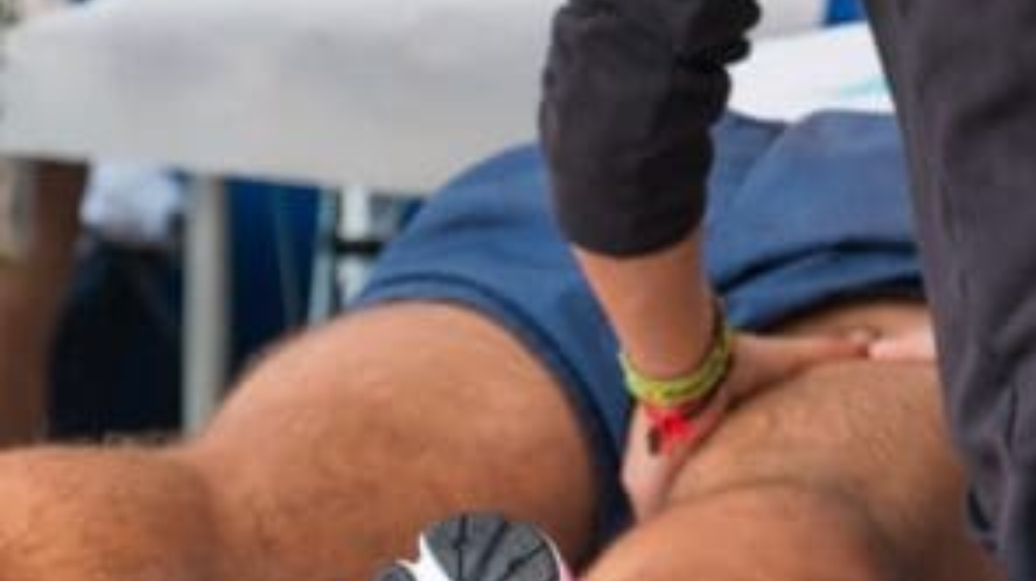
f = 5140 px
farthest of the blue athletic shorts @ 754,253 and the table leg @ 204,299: The table leg
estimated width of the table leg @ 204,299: 4.1 centimetres
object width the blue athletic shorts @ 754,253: 37.4 centimetres
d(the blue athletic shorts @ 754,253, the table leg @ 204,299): 128.7 centimetres
